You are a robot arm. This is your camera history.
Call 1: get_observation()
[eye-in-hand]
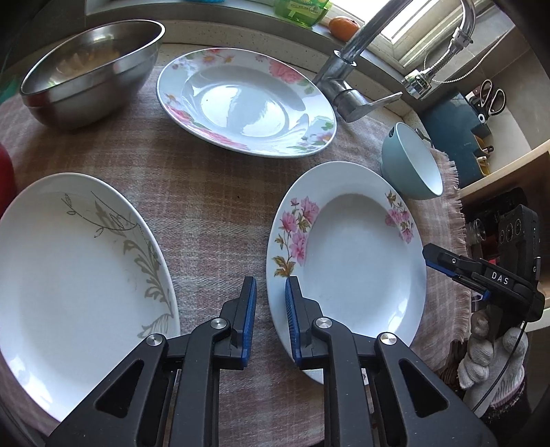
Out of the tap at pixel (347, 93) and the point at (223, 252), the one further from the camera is the tap at pixel (347, 93).
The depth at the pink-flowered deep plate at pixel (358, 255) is eighteen centimetres.
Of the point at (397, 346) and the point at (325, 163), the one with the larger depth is the point at (325, 163).
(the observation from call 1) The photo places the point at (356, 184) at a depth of eighteen centimetres.
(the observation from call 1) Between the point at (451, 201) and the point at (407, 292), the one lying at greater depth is the point at (451, 201).
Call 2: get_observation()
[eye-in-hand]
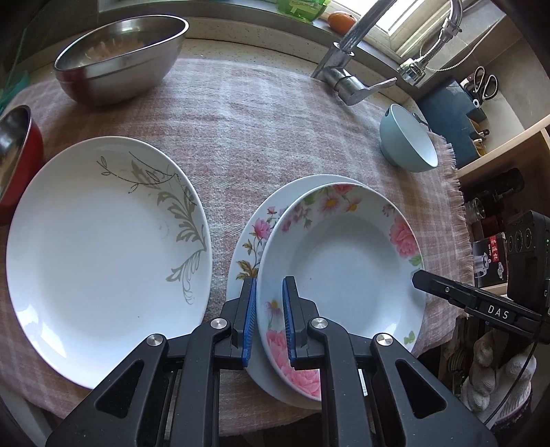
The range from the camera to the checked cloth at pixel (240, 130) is nineteen centimetres.
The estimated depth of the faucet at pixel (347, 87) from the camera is twenty-four centimetres.
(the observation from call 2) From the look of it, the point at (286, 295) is ten centimetres from the camera.
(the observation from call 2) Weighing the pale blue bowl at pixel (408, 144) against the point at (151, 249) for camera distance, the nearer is the point at (151, 249).
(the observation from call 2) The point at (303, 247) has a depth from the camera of sixteen centimetres.
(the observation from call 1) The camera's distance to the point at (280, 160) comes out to nineteen centimetres.
